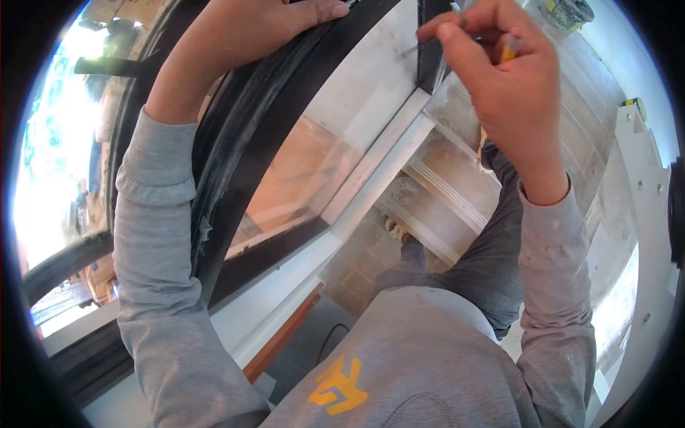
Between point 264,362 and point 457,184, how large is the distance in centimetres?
132.5

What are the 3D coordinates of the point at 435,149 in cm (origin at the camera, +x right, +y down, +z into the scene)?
(40.9, -30.6, 98.2)

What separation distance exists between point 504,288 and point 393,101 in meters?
0.750

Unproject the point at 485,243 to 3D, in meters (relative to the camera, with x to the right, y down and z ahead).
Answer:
(0.278, 0.064, 0.392)

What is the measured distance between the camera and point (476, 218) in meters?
0.975

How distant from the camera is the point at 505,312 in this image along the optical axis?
333mm

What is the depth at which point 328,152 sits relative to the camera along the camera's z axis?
991 mm

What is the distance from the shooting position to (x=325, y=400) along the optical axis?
152mm

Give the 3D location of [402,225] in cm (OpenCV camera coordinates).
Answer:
(29.1, 7.3, 122.8)

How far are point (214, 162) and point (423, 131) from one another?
0.859 meters

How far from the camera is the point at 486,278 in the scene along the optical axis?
367mm

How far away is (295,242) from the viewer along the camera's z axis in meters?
0.902

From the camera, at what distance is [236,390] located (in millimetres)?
149

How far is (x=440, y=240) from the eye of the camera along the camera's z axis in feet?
3.775

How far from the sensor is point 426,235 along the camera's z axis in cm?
116.4
